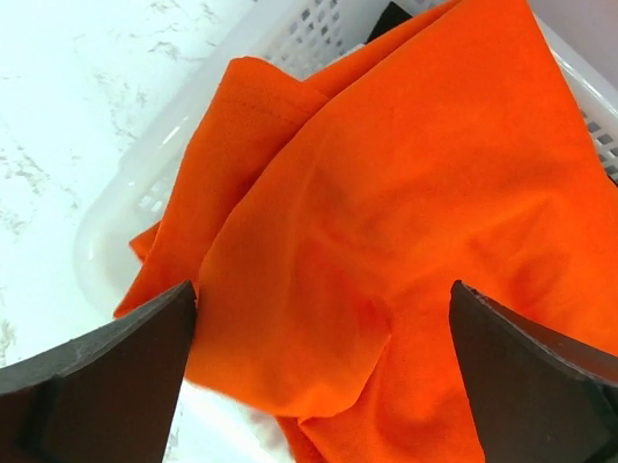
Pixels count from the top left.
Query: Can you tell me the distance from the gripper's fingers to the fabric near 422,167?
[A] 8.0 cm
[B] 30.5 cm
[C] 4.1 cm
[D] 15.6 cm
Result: A
